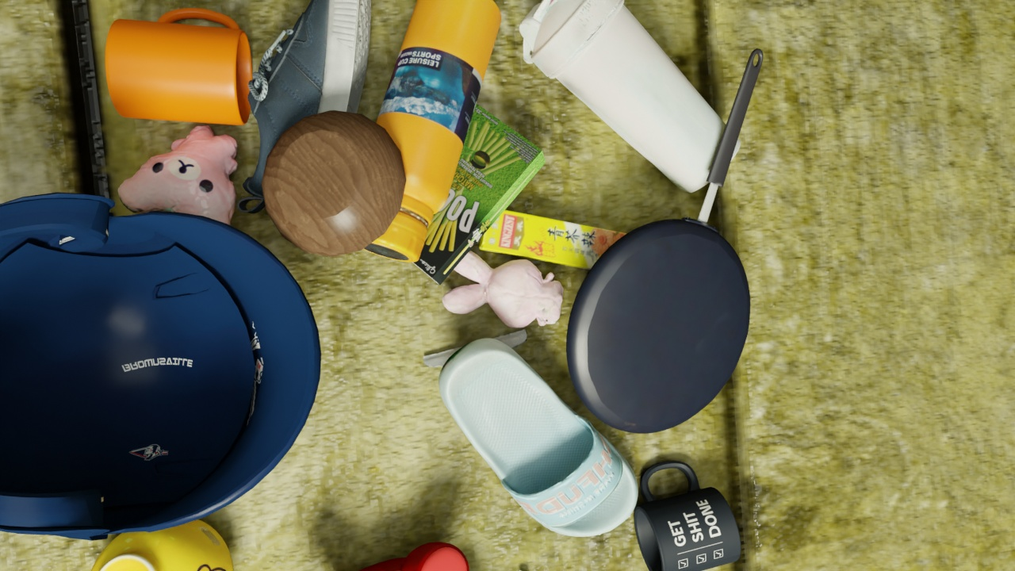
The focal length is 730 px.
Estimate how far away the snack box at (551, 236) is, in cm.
68.7
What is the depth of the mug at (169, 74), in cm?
61.0
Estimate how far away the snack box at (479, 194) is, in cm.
65.4
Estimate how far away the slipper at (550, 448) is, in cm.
65.1
